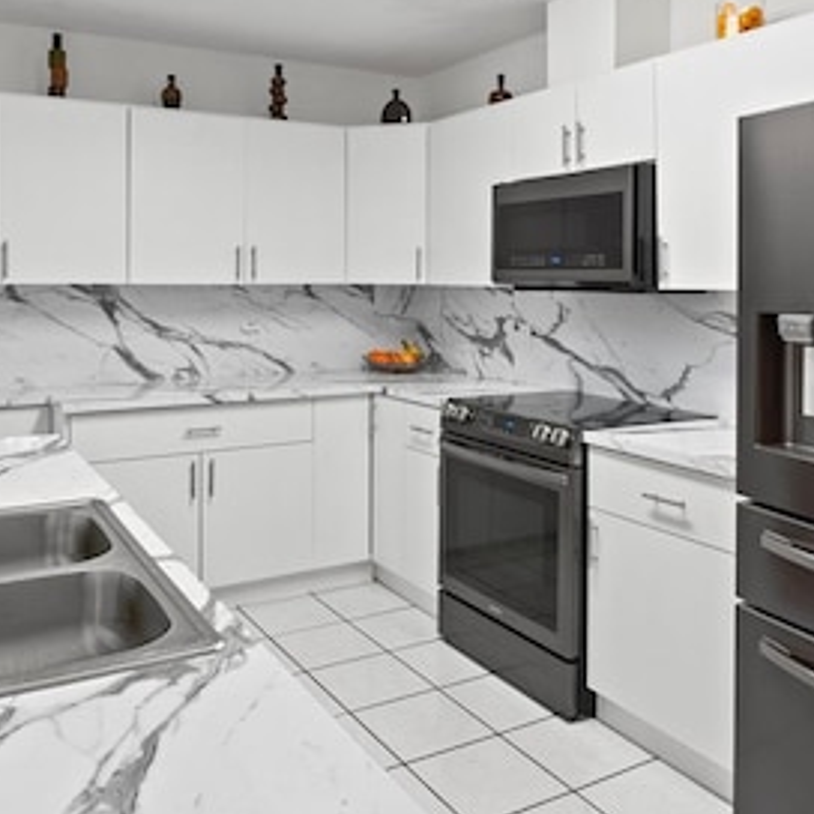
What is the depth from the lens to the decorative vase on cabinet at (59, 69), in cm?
401.6
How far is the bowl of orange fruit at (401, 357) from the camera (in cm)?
466.4
